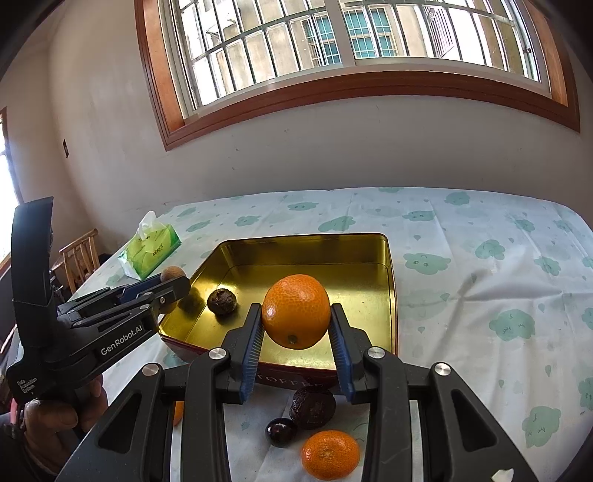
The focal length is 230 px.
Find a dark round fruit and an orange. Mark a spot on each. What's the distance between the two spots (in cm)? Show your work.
Dark round fruit: pixel (281, 431), depth ~ 13.3 cm
Orange: pixel (295, 310), depth ~ 10.4 cm
Offset in the image plane ~ 10.8 cm
Depth offset = 13.3 - 10.4 = 2.9 cm
Total distance = sqrt(offset in the image plane**2 + depth offset**2) = sqrt(10.8**2 + 2.9**2) = 11.2 cm
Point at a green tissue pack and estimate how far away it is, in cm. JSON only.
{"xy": [150, 252], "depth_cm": 40.1}
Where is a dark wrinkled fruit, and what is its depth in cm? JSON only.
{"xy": [221, 301], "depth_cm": 26.5}
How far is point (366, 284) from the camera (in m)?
0.268
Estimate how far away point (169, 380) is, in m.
0.065
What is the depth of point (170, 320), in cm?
22.6
